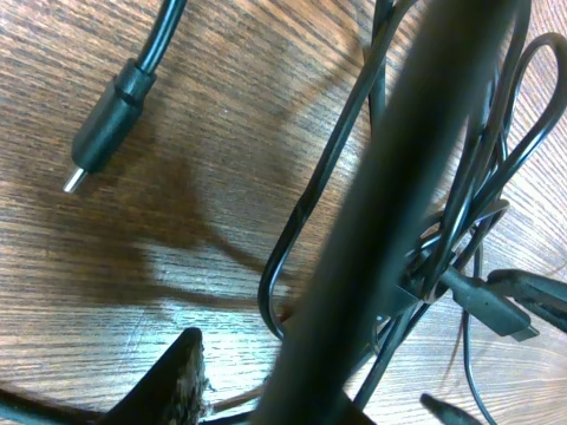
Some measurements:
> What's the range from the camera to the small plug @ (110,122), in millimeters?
72 millimeters.
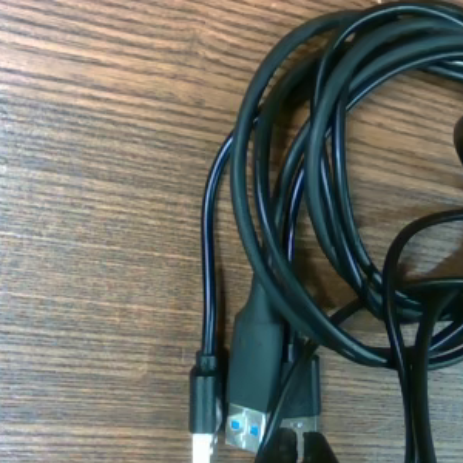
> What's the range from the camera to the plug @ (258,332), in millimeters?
133 millimeters.
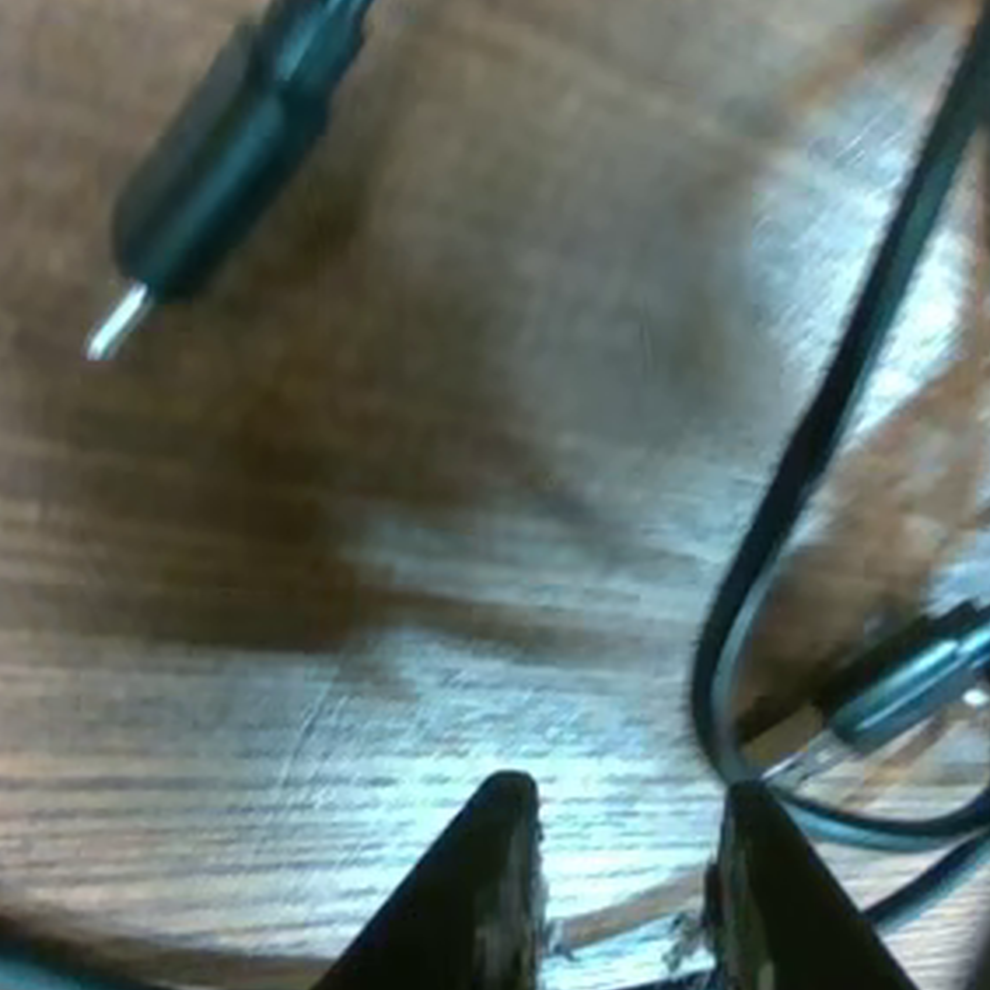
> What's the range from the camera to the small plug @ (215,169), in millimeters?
78 millimeters.
